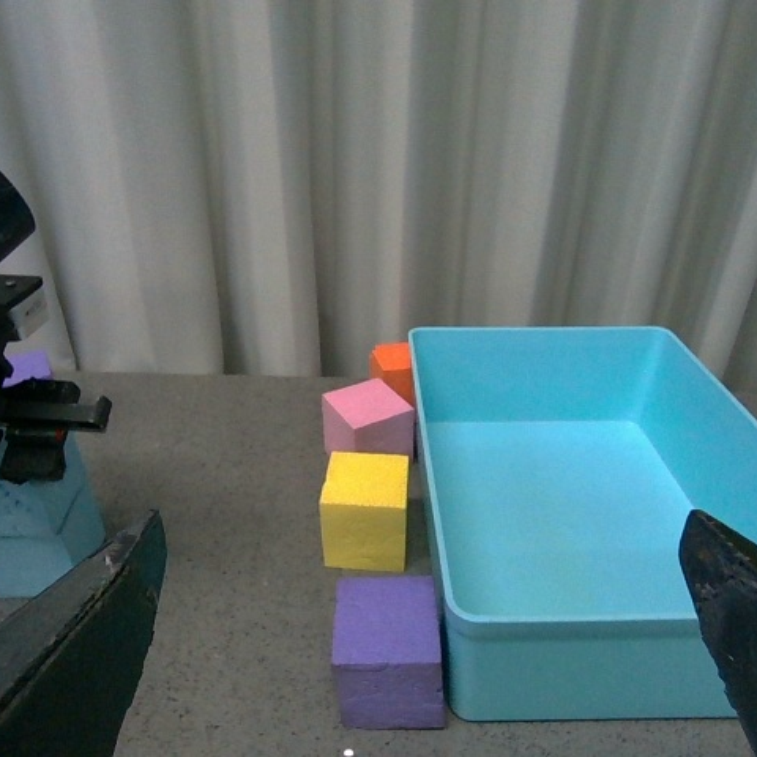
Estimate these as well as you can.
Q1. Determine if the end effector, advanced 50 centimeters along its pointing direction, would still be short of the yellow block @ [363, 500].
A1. nope

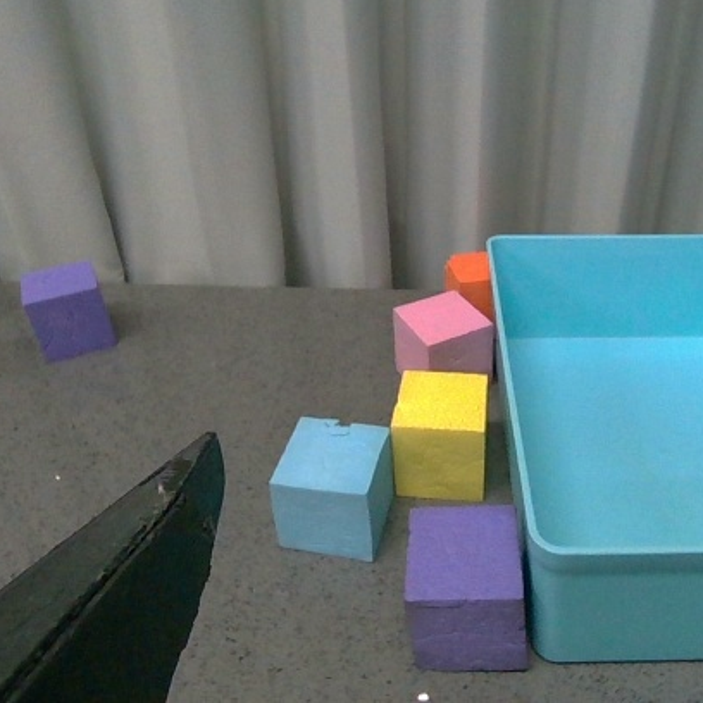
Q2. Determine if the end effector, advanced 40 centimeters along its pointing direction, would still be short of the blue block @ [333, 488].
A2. nope

